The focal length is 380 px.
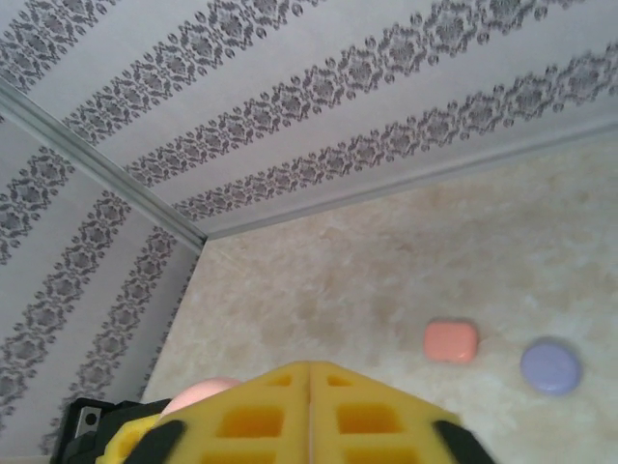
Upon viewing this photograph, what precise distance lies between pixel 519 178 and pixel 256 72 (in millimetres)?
397

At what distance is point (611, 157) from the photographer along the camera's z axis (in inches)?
17.98

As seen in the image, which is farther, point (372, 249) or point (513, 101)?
point (372, 249)

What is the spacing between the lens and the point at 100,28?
0.54 m

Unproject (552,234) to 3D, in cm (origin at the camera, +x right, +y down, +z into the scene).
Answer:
(28.8, -0.2, 44.6)

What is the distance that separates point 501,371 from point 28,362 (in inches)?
28.65

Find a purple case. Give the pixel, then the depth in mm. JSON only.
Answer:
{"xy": [551, 365], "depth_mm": 357}

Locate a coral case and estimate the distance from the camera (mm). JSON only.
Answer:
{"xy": [451, 340], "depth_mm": 425}

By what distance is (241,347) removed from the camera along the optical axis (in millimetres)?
640

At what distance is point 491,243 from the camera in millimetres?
485

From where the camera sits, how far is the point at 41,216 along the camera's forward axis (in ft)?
2.28

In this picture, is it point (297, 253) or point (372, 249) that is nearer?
point (372, 249)

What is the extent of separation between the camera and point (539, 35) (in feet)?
1.41

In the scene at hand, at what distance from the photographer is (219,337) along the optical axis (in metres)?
0.69

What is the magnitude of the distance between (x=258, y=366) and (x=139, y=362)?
1.147 feet

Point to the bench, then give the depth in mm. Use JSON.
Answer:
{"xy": [386, 271], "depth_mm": 556}

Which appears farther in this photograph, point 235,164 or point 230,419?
point 235,164

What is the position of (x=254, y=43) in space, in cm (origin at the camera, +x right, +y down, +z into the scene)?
(-7.4, -26.0, 50.9)

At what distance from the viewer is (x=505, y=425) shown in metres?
0.37

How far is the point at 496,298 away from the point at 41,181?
0.79m
